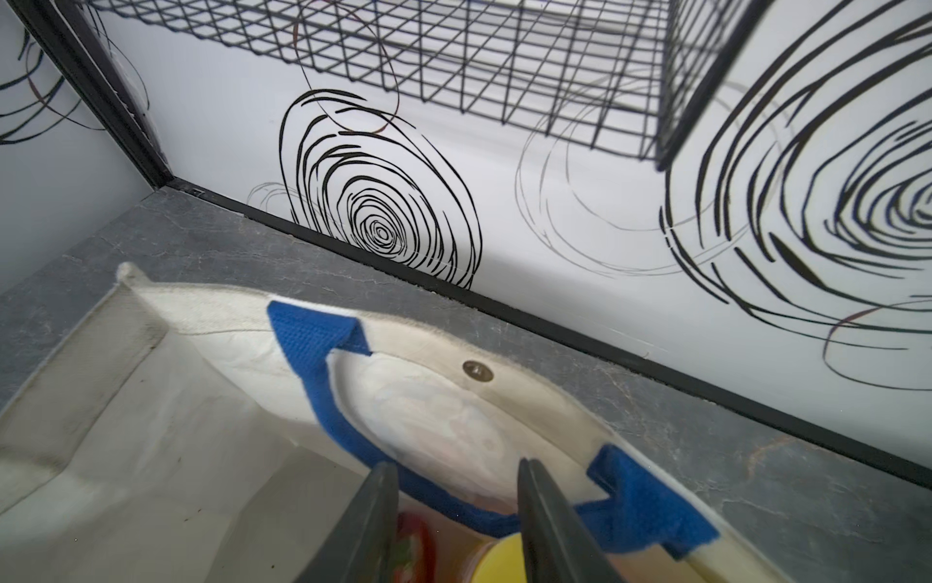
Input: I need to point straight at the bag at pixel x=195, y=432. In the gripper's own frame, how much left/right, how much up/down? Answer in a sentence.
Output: Aligning the claw with the bag at pixel x=195, y=432 in the gripper's frame takes 5.8 inches left and 2.4 inches down.
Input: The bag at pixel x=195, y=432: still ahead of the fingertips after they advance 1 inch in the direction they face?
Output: Yes
